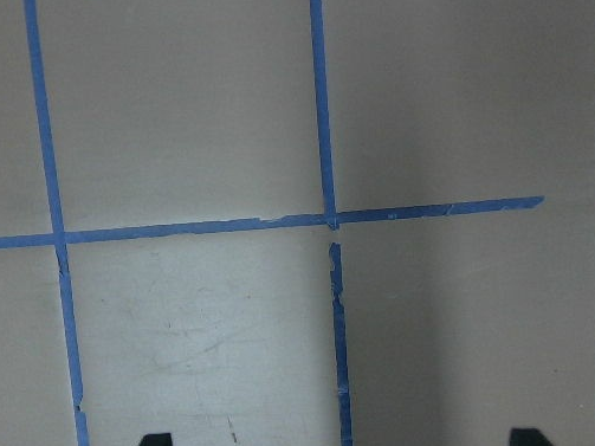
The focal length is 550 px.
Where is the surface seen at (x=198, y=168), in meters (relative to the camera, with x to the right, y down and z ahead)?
(-0.087, -0.047, 0.480)

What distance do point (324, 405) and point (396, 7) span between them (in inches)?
13.95

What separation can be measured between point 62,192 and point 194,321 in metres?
0.162

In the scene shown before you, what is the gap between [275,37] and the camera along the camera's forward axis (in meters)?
0.473

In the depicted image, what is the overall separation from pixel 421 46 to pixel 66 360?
418 millimetres

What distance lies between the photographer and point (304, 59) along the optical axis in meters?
0.474

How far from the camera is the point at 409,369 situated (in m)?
0.494

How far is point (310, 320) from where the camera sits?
0.490 metres

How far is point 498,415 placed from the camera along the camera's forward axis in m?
0.497

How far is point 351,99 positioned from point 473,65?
0.353ft

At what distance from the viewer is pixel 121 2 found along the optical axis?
47.0 cm

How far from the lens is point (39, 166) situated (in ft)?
1.573

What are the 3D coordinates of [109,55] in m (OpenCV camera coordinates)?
(-0.160, -0.143, 0.473)

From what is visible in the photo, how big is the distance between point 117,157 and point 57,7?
13.4 cm

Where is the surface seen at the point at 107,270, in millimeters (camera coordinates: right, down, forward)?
(-170, 42, 486)

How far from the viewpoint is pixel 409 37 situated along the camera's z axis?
0.473 metres

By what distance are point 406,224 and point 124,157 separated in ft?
0.830

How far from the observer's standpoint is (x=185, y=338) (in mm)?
491
